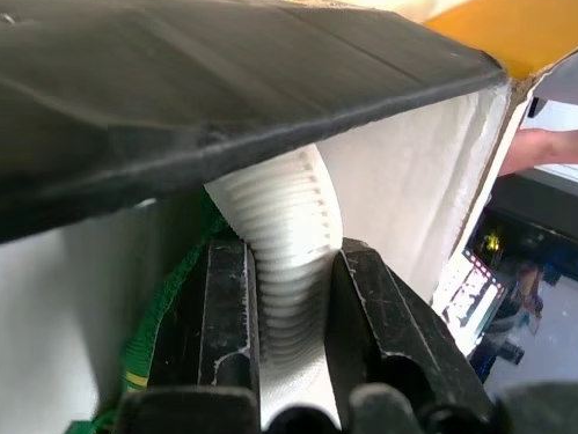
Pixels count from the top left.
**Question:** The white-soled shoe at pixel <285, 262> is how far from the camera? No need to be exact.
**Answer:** 0.08 meters

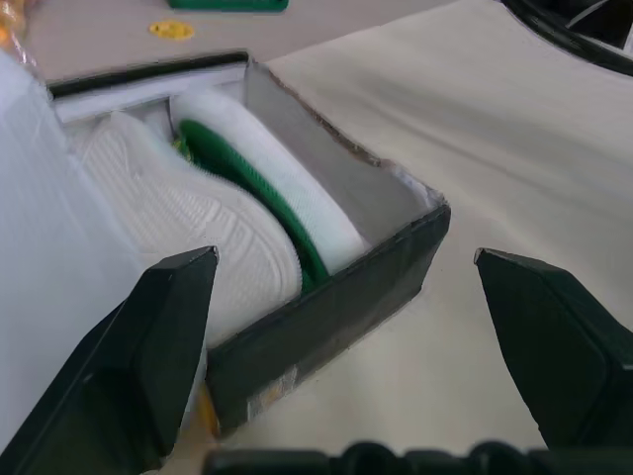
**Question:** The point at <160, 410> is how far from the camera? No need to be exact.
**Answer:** 0.07 meters

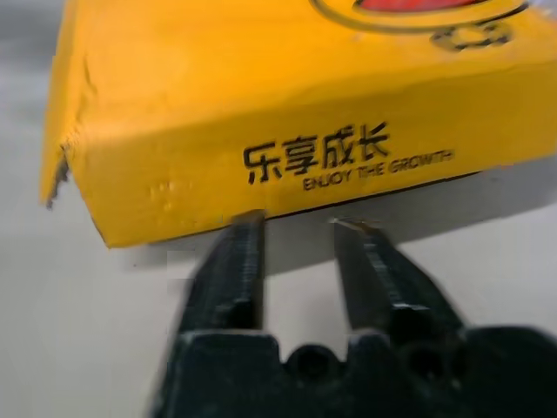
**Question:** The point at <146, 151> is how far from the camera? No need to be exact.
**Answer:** 0.11 meters

